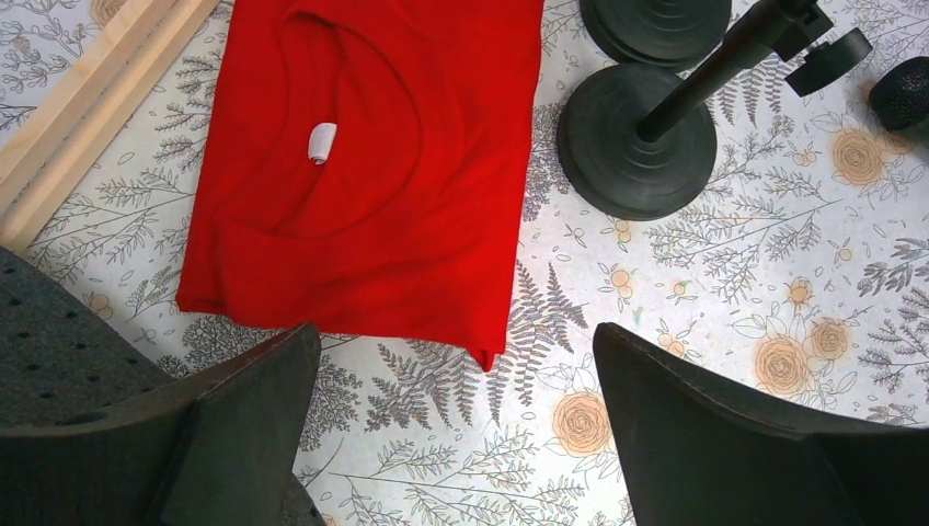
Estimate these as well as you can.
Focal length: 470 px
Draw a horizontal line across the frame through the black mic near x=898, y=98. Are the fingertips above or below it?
below

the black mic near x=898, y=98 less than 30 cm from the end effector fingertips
no

